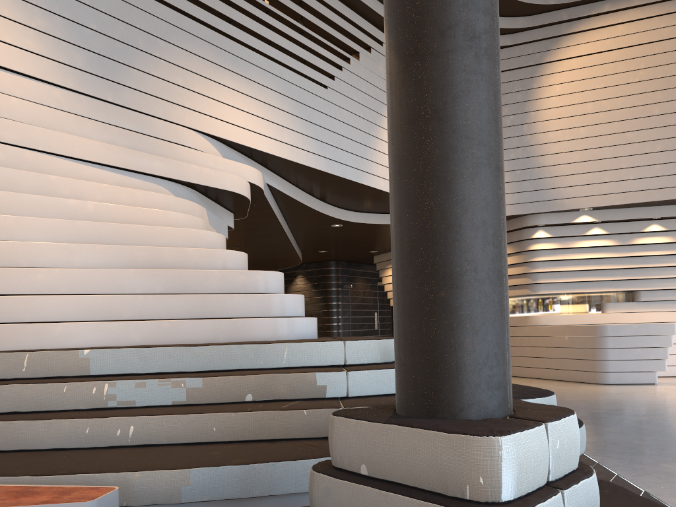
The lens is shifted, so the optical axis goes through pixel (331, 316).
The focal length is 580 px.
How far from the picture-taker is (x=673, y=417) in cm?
576

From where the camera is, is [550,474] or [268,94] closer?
[550,474]

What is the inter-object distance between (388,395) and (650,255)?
7519 millimetres

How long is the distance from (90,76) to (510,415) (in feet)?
14.2

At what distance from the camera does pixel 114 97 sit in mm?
4771

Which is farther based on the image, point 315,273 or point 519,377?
point 315,273

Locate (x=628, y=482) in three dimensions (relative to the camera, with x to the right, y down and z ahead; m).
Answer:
(1.81, 1.01, 3.54)

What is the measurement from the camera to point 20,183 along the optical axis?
4.05 metres

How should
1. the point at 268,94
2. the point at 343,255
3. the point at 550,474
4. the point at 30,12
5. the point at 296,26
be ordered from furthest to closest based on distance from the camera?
the point at 343,255 → the point at 296,26 → the point at 268,94 → the point at 30,12 → the point at 550,474

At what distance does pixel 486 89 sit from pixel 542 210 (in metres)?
7.95

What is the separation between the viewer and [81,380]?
11.1 ft

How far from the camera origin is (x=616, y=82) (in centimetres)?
875

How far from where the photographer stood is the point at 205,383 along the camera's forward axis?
3.46 metres

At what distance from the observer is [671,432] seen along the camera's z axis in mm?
5034

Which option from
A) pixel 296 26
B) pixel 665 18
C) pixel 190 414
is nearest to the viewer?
pixel 190 414

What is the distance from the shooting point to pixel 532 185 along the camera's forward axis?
9222 millimetres

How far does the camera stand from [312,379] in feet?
11.6

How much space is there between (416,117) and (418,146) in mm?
94

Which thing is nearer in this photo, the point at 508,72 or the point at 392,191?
the point at 392,191

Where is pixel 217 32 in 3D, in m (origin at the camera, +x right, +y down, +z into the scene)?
(-1.14, -2.83, 5.81)

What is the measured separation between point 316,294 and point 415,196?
43.9ft

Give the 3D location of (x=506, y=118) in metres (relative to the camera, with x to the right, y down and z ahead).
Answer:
(2.82, -3.19, 9.39)

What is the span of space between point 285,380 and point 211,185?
266cm
